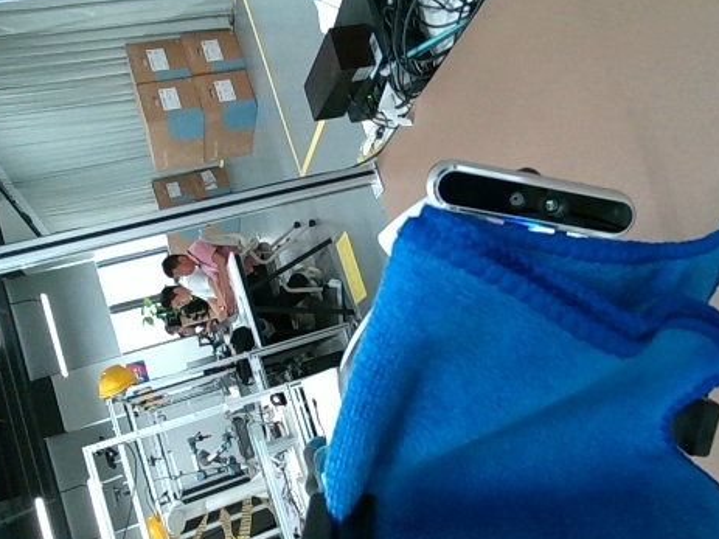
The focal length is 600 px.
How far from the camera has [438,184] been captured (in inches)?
11.91

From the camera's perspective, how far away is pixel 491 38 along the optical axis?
0.83 m

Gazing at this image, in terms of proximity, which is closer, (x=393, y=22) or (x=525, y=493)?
(x=525, y=493)

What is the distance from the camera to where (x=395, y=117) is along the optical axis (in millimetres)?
1112

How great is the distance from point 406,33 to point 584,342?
92.5 centimetres

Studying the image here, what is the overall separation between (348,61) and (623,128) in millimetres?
572

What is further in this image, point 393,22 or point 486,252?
point 393,22

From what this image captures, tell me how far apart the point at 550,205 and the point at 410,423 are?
0.18 metres

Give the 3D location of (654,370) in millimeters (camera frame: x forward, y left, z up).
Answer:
(166, -84, -29)

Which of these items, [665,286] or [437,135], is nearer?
[665,286]

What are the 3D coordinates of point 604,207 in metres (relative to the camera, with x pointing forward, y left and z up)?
(0.298, -0.123, 0.031)

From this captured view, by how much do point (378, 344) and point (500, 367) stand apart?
3.3 centimetres

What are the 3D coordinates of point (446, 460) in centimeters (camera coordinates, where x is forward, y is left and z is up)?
(15.8, -2.3, -5.1)

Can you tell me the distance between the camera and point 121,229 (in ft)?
4.06

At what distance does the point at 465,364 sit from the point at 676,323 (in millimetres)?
63

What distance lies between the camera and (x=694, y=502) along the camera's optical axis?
165mm

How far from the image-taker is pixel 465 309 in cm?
15.0

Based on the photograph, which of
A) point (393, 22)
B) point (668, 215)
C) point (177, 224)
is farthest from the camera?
point (177, 224)

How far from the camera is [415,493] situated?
0.509 feet

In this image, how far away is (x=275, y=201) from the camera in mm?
1301

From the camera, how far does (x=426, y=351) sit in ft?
0.50

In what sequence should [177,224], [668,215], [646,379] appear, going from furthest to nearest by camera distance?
1. [177,224]
2. [668,215]
3. [646,379]

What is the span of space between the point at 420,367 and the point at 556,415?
0.146 ft
